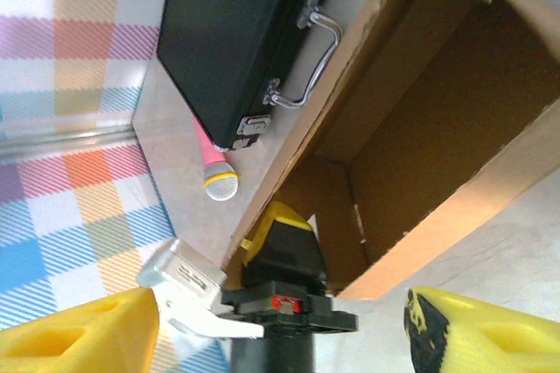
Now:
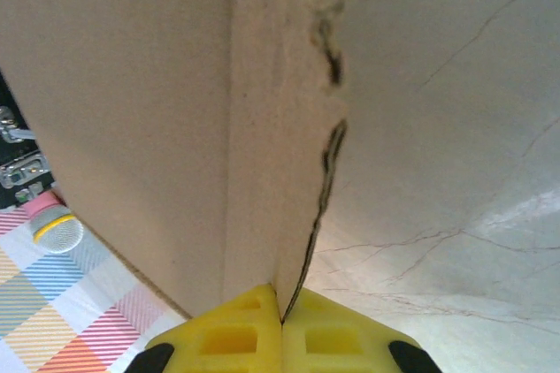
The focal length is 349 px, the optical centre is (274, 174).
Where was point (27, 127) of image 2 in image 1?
[283, 97]
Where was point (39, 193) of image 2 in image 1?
[242, 146]
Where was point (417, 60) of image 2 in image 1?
out of view
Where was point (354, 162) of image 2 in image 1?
out of view
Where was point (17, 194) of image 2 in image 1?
[235, 141]
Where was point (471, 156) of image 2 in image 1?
out of view
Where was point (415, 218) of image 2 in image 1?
out of view
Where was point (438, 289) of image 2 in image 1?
out of view
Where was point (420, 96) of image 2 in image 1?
out of view
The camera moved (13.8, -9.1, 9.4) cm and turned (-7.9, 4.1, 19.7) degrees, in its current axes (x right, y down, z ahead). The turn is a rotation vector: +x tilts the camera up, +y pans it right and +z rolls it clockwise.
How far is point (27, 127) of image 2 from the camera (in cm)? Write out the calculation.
In image 1: (283, 97)
Lens distortion: small
With the camera's turn undone = (283, 97) rotated by (7.9, -4.1, -19.7) degrees = (222, 51)
Disparity in x = 222 - 27 = 195 px
Pixels from centre = 222 - 274 = -52 px
Depth = (focal length * move right - pixels from centre * move ahead) / disparity = (349 * 13.8 - (-52) * 9.4) / 195 = (4816.2 - (-488.8)) / 195 = 5305 / 195 = 27.2 cm
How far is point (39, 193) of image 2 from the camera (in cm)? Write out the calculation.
In image 1: (242, 146)
Lens distortion: small
With the camera's turn undone = (242, 146) rotated by (7.9, -4.1, -19.7) degrees = (200, 114)
Disparity in x = 200 - 39 = 161 px
Pixels from centre = 200 - 274 = -74 px
Depth = (focal length * move right - pixels from centre * move ahead) / disparity = (349 * 13.8 - (-74) * 9.4) / 161 = (4816.2 - (-695.6)) / 161 = 5511.8 / 161 = 34.2 cm
